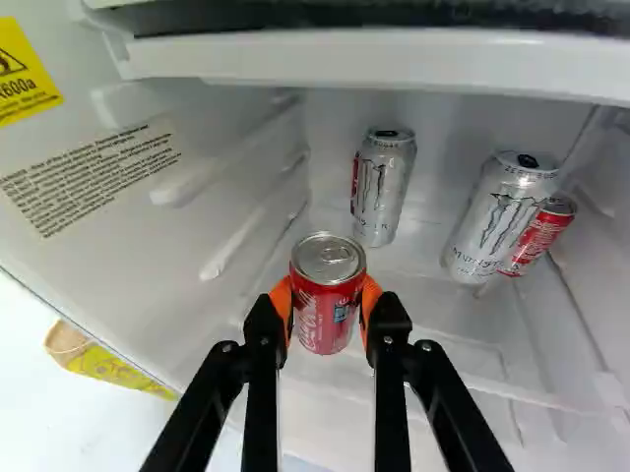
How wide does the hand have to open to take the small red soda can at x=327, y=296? about 4.7cm
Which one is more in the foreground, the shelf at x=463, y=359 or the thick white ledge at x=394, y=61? the thick white ledge
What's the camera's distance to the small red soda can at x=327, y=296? about 14.8cm
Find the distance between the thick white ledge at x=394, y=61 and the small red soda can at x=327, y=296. about 12.2cm
